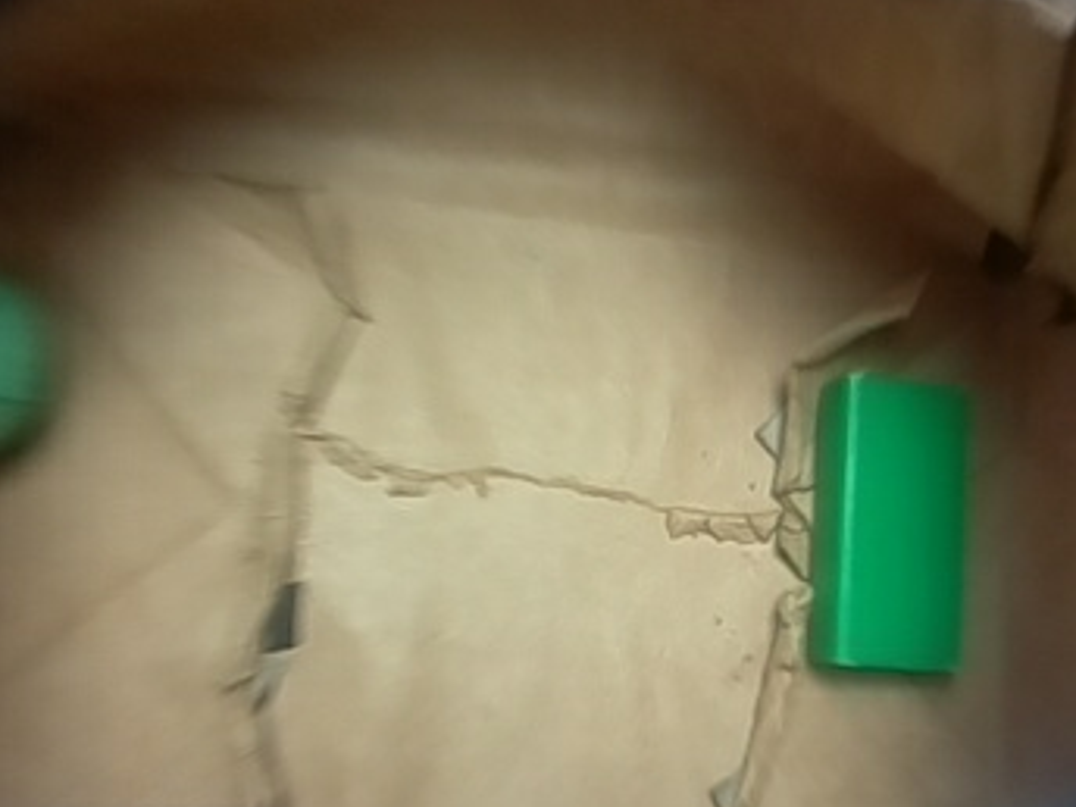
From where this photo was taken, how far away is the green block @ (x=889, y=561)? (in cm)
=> 21.5
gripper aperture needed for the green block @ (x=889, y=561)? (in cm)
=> 3.2
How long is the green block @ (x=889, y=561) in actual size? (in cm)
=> 6.1
